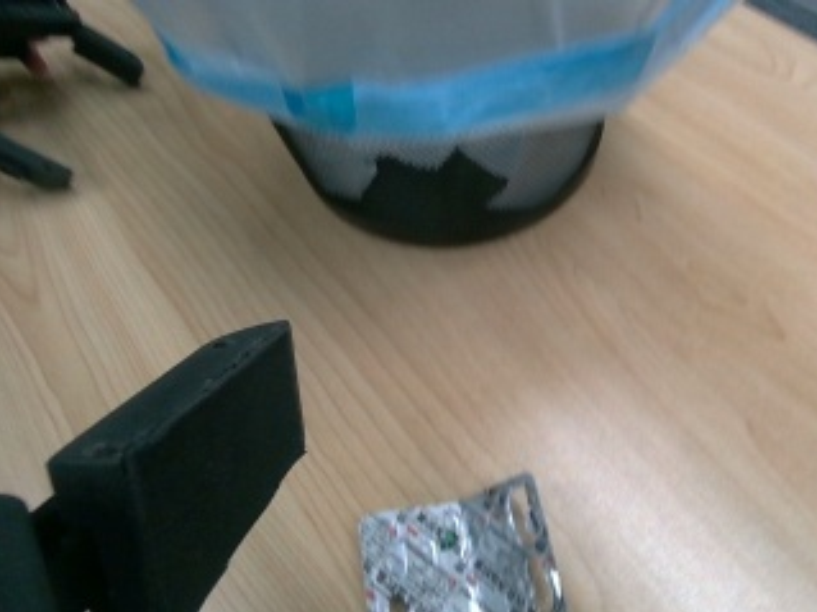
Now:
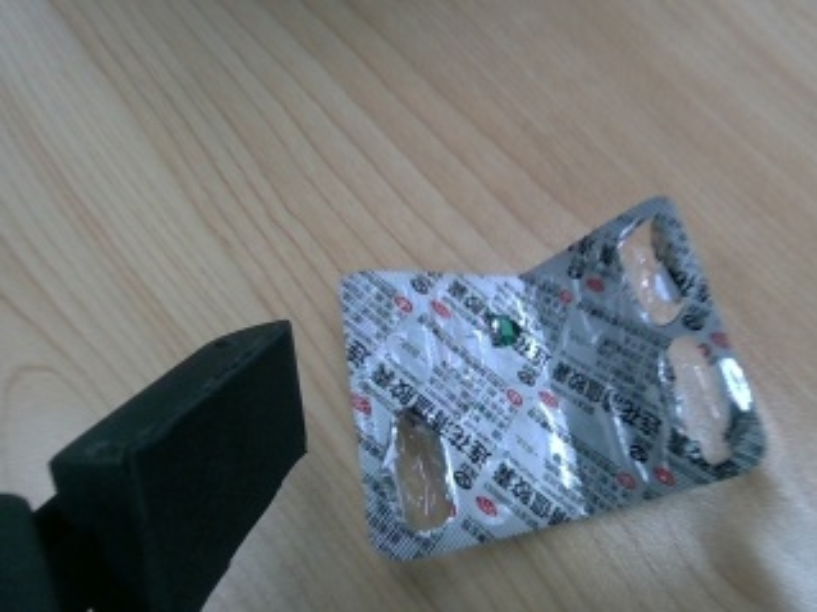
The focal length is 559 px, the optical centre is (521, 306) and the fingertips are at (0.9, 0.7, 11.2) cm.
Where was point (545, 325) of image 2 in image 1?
[470, 535]
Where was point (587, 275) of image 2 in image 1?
[492, 510]
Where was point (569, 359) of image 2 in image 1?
[483, 557]
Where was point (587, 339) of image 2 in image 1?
[492, 547]
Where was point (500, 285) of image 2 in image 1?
[447, 509]
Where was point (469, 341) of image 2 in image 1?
[427, 549]
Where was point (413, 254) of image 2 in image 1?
[398, 484]
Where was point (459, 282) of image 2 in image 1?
[423, 512]
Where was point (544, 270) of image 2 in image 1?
[471, 500]
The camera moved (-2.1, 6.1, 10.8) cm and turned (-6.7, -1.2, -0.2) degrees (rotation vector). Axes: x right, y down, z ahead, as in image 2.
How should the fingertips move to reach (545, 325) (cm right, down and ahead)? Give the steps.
Same point in image 1: (470, 535)
Lens distortion: small
Corrected for the turn = (470, 535) rotated by (6.7, 1.2, 0.2) degrees = (483, 461)
Parallax in y = 461 − 325 = 136 px
Pixels from centre = 461 − 306 = 155 px
Depth = (focal length × move down − pixels from centre × move ahead) ÷ parallax = (559 × 6.1 − 155 × 10.8) ÷ 136 = (3409.9 − 1674) ÷ 136 = 1735.9 ÷ 136 = 12.8 cm
Right of the camera = (x − centre x) × depth ÷ focal length = (545 − 521) × 12.8 ÷ 559 = 0.5 cm
Down from the camera = (y − centre y) × depth ÷ focal length = (325 − 306) × 12.8 ÷ 559 = 0.4 cm
Offset = (right, down, depth) − fingertips = (0.5, 0.4, 12.8) − (0.9, 0.7, 11.2) = (-0.4, -0.3, 1.6) cm
Between the fingers? no
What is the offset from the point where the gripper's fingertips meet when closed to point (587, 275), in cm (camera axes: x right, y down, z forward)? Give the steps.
Same point in image 1: (492, 510)
Lens distortion: small
Corrected for the turn = (492, 510) rotated by (6.7, 1.2, 0.2) degrees = (504, 438)
Parallax in y = 438 − 275 = 163 px
Pixels from centre = 438 − 306 = 132 px
Depth = (focal length × move down − pixels from centre × move ahead) ÷ parallax = (559 × 6.1 − 132 × 10.8) ÷ 163 = (3409.9 − 1425.6) ÷ 163 = 1984.3 ÷ 163 = 12.2 cm
Right of the camera = (x − centre x) × depth ÷ focal length = (587 − 521) × 12.2 ÷ 559 = 1.4 cm
Down from the camera = (y − centre y) × depth ÷ focal length = (275 − 306) × 12.2 ÷ 559 = -0.7 cm
Offset = (right, down, depth) − fingertips = (1.4, -0.7, 12.2) − (0.9, 0.7, 11.2) = (0.5, -1.4, 1.0) cm
Between the fingers? maybe
